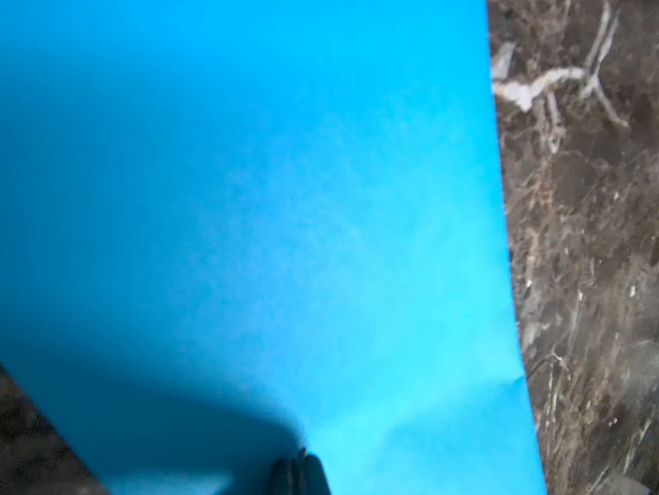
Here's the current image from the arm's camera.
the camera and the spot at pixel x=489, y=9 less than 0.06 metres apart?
No

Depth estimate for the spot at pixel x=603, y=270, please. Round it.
0.20 metres

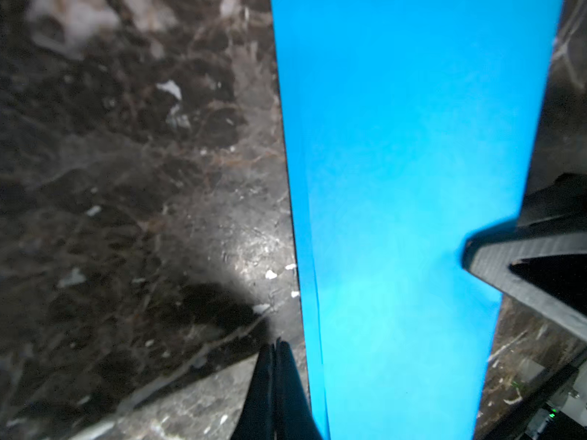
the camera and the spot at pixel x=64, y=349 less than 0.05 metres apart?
No

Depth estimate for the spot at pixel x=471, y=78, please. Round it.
0.09 metres

